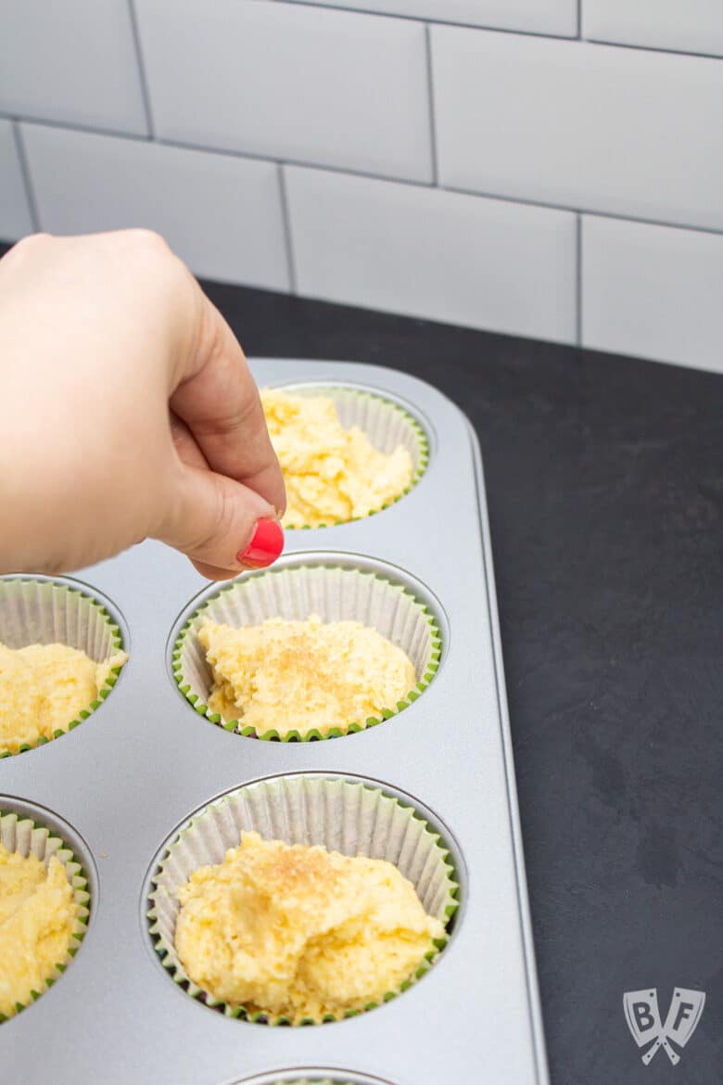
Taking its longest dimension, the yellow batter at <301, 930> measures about 2.5 inches.
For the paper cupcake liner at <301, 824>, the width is 2.9 inches.
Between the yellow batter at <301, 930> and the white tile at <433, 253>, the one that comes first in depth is the yellow batter.
